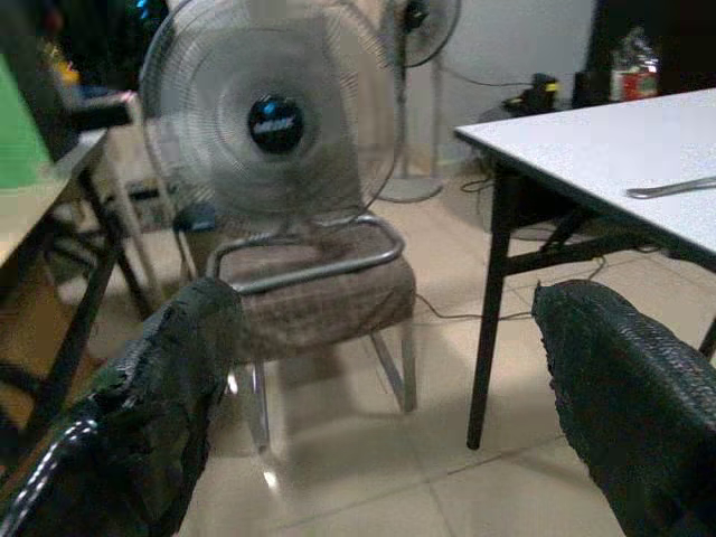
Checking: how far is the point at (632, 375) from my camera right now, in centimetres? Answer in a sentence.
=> The range from the camera to the point at (632, 375) is 6.8 centimeters.
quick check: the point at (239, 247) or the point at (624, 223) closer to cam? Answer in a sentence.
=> Between the point at (239, 247) and the point at (624, 223), the one closer to the camera is the point at (624, 223).
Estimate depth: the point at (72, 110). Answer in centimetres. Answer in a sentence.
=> The distance from the camera to the point at (72, 110) comes out to 90.9 centimeters.
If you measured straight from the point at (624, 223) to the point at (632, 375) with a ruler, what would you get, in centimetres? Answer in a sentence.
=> Between the point at (624, 223) and the point at (632, 375), the distance is 38.6 centimeters.
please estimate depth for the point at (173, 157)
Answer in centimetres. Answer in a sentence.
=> The point at (173, 157) has a depth from the camera of 77.6 centimeters.
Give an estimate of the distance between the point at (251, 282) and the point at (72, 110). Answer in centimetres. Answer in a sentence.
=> The real-world distance between the point at (251, 282) and the point at (72, 110) is approximately 50.5 centimeters.
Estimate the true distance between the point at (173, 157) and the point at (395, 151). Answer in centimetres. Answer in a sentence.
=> In the real scene, the point at (173, 157) and the point at (395, 151) are separated by 38.7 centimeters, point to point.
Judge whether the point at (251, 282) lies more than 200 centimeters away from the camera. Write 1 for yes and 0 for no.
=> 0
